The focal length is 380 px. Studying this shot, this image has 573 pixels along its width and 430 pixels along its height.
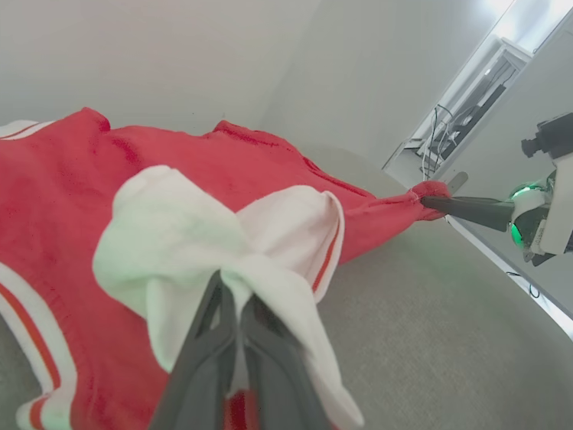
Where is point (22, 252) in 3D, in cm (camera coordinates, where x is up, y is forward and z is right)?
(-2.0, 18.2, -13.8)

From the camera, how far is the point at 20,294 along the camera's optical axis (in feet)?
0.54

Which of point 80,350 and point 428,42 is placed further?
point 428,42

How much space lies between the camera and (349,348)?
0.26m

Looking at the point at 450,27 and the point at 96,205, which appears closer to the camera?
the point at 96,205

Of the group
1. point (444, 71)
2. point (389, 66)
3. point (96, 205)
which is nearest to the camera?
point (96, 205)

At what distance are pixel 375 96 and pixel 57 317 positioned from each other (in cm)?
86.2

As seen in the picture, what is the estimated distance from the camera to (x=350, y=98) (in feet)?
2.73

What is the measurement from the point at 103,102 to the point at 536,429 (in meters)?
0.52

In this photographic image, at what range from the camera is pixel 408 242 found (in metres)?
0.43

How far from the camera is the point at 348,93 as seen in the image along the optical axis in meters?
0.81

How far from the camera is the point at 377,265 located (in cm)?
35.8

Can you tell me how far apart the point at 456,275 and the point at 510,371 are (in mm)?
108

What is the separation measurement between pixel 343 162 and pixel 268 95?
19.0cm

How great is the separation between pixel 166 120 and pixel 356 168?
274mm

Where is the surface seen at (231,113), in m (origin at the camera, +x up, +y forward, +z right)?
(0.161, 0.595, -0.088)

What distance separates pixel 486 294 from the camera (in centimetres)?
43.3

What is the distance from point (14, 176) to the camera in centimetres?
21.0

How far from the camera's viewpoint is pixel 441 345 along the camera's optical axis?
31.9 cm

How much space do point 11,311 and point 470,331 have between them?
0.36m

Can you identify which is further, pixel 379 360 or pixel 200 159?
pixel 200 159

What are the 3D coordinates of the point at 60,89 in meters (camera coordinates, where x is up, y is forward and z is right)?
(0.135, 0.375, -0.240)

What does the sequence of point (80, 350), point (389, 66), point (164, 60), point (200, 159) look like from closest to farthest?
point (80, 350)
point (200, 159)
point (164, 60)
point (389, 66)
